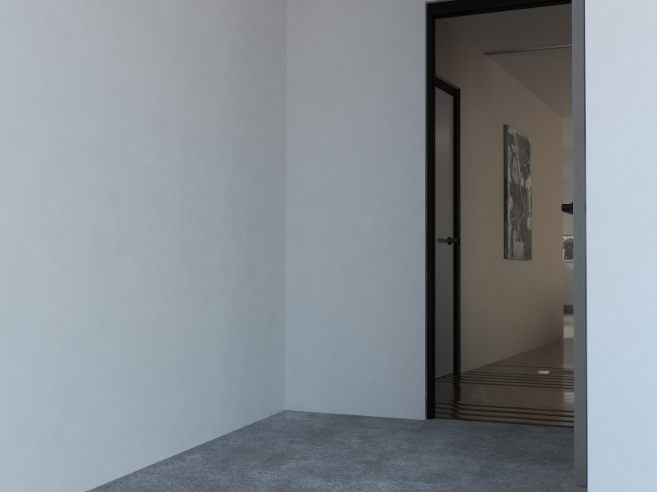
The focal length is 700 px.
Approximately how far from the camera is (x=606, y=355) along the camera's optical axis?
1752 mm

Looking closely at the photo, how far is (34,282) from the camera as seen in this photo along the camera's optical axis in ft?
7.21

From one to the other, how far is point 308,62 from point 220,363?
1.66 m

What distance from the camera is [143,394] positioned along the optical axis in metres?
2.67

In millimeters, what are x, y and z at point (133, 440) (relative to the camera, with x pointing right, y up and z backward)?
(-707, -707, -2606)

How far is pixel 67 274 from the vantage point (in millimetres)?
2322

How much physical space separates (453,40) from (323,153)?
1.90 m

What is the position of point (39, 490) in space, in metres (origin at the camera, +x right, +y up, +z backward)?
(-0.88, -0.74, -2.20)

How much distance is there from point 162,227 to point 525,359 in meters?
3.98

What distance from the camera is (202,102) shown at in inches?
120

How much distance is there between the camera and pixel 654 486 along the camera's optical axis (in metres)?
1.68

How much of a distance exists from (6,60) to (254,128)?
148 cm

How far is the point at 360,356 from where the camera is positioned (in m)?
3.59

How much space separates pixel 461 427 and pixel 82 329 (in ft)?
5.85

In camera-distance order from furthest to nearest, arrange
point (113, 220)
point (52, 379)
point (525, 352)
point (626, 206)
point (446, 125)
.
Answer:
point (525, 352) > point (446, 125) > point (113, 220) > point (52, 379) > point (626, 206)

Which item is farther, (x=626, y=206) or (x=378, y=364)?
(x=378, y=364)

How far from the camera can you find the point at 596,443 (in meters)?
1.76

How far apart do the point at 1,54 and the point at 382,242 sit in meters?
1.98

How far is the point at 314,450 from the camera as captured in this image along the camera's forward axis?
9.47ft

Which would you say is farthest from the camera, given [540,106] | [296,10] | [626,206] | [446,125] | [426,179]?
[540,106]

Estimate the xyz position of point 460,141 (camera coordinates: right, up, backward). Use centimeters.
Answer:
(97, 77, -514)

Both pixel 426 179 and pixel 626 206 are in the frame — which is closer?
pixel 626 206

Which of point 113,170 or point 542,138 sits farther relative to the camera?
point 542,138
